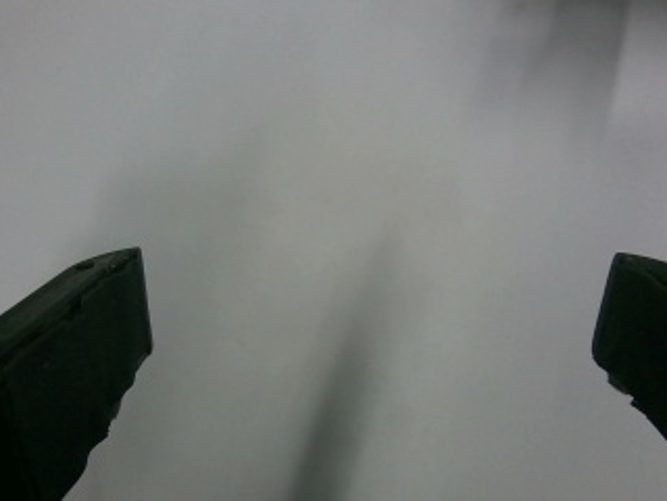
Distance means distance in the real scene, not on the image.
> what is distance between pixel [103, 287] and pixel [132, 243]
approximately 120mm
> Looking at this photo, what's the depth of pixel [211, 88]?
approximately 212mm
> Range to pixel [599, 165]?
approximately 221mm
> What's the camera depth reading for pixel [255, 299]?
approximately 182mm
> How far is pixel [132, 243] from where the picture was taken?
approximately 183mm
